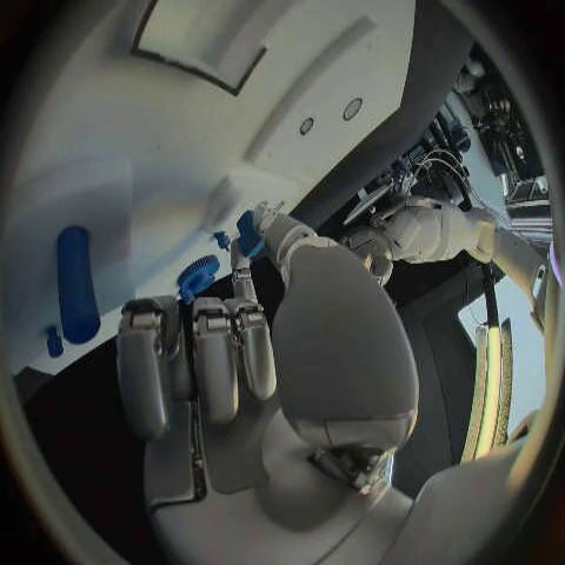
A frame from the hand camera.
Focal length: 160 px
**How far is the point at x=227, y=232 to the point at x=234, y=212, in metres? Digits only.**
0.028

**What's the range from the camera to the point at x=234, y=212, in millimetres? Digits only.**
142

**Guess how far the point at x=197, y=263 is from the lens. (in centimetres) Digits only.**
17.9

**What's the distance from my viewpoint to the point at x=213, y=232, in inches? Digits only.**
5.8

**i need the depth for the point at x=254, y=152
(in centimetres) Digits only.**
9.6

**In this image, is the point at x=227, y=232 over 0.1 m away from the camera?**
Yes.

